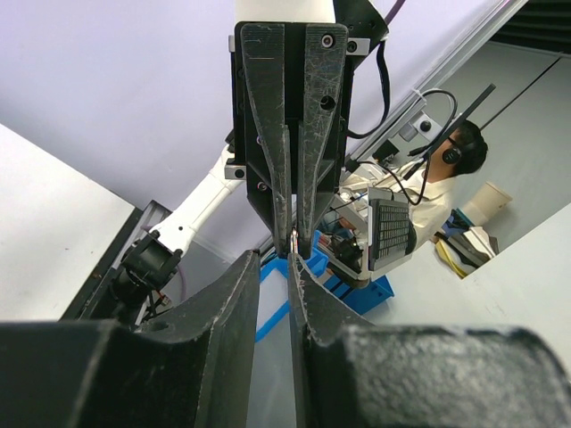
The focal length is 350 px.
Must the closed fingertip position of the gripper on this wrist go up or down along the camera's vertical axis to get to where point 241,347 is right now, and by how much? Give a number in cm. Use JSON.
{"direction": "down", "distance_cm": 1.9}

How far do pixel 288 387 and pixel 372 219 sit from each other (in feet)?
1.336

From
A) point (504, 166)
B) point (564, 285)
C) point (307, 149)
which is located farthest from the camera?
point (504, 166)

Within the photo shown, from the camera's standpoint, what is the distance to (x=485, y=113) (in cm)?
365.7

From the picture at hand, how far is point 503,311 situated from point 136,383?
263.7 cm

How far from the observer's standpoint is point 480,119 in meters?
3.691

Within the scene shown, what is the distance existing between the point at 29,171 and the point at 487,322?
8.197 feet

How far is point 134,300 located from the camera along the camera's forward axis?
0.599 meters

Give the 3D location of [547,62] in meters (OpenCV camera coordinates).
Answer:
(2.626, -1.545, 3.453)

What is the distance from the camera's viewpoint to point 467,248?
2.744m

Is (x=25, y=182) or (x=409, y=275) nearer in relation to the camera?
(x=25, y=182)

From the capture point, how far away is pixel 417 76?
2.429ft

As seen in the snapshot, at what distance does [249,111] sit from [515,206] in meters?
3.233

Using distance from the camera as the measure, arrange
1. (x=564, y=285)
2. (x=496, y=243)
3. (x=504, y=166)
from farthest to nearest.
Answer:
1. (x=504, y=166)
2. (x=496, y=243)
3. (x=564, y=285)

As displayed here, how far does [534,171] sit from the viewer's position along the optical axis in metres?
2.871

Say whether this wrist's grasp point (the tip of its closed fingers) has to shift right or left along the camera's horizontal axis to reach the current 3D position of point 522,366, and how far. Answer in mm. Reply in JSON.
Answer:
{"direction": "right", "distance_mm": 27}

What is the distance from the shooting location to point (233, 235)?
0.928 meters

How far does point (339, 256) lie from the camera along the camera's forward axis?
158.4 centimetres

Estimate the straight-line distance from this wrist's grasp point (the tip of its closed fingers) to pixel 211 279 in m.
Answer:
0.711

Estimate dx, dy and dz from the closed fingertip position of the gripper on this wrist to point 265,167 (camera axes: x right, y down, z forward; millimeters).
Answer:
(-5, -46, 50)

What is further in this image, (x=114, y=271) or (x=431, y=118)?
(x=431, y=118)

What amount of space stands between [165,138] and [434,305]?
7.937ft

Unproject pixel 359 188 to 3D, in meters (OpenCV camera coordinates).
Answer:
(0.190, -0.074, 0.882)

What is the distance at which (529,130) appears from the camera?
3177 mm

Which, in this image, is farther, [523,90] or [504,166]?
[523,90]

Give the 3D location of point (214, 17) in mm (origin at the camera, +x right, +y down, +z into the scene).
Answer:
(-134, -390, 676)

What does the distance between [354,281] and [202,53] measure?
4.116 ft
